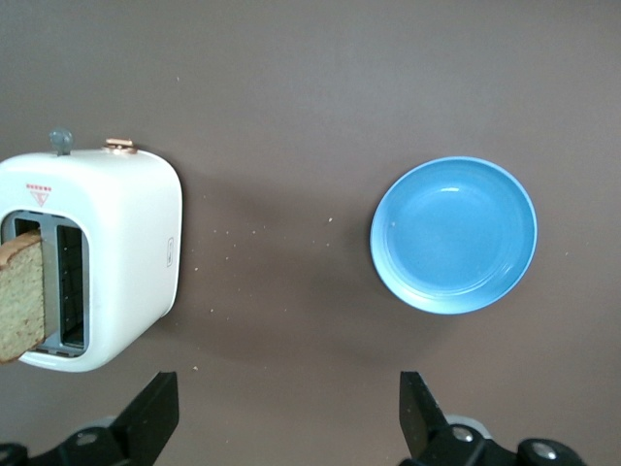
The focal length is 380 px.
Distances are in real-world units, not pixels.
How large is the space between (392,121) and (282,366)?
371 millimetres

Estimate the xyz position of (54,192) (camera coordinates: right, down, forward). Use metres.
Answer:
(-0.236, -0.040, 0.339)

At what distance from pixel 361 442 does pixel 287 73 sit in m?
0.535

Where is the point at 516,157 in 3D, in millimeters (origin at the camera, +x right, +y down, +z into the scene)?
(247, -96, 454)

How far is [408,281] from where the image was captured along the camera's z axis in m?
0.490

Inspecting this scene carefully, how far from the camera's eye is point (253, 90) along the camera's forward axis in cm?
46.1

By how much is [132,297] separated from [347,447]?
1.303 feet

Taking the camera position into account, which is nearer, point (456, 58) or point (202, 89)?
point (456, 58)

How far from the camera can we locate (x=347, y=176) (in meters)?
0.476

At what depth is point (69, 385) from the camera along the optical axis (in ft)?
1.941

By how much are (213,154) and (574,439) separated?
0.645 metres

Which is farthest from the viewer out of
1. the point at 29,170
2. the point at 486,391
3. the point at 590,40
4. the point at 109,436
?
the point at 486,391

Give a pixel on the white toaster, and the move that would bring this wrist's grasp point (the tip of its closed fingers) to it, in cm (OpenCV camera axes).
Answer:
(93, 257), offset (-19.7, -4.3, 18.7)

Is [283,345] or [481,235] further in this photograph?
[283,345]

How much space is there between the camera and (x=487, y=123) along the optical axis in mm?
447

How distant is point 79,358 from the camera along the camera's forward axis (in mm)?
380

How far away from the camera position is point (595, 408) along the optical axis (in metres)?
0.525

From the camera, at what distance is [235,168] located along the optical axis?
48.5 centimetres
